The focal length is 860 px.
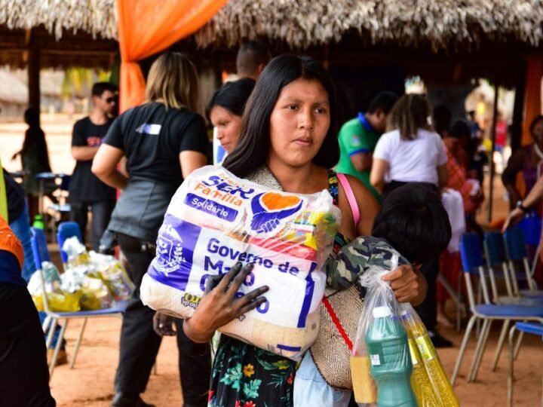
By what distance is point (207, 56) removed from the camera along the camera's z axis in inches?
394

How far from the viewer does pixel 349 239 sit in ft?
7.63

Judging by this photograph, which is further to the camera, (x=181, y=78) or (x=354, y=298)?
(x=181, y=78)

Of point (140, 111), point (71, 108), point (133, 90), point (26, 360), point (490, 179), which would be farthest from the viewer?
point (71, 108)

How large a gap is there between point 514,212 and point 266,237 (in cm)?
391

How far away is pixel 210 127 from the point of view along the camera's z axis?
7.09 meters

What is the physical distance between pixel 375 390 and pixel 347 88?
355 inches

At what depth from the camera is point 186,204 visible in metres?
2.04

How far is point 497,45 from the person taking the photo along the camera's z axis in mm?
11156

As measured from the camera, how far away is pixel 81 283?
524 cm

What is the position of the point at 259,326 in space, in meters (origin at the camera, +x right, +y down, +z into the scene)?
(-0.03, 0.29, 2.00)

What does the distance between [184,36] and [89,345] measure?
2616mm

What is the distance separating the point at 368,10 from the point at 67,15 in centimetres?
301

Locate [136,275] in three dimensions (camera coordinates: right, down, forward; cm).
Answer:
(-72, 38, 459)

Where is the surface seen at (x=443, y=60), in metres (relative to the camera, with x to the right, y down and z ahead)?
(2.36, -1.96, 11.80)

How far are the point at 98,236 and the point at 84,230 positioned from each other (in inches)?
63.7

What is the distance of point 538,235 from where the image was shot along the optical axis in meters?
7.88

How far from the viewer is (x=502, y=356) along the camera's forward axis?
21.6 ft

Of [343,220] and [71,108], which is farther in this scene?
[71,108]

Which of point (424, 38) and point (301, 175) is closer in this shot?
point (301, 175)

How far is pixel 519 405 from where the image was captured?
5.32 metres

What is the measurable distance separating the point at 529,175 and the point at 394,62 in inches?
126

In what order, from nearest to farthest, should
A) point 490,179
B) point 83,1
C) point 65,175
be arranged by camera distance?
point 83,1 → point 65,175 → point 490,179
